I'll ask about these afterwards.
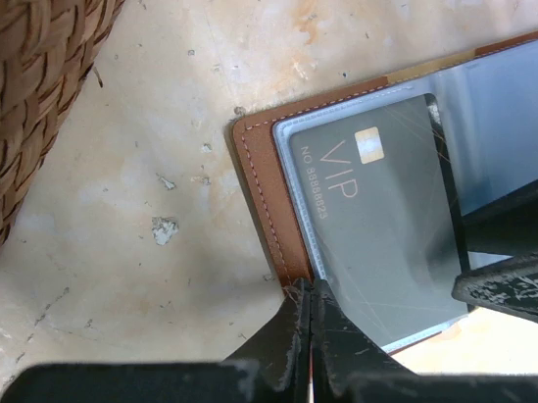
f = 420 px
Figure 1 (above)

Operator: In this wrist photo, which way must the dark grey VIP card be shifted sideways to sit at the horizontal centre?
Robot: left
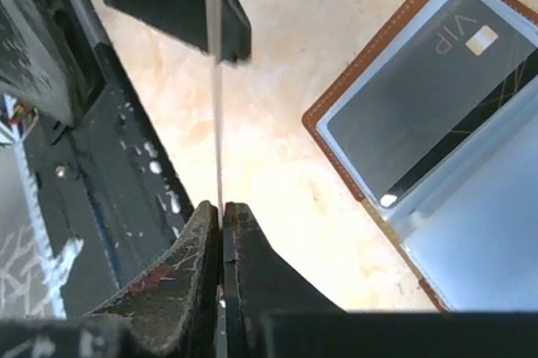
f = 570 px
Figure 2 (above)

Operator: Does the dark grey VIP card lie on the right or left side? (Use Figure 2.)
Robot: right
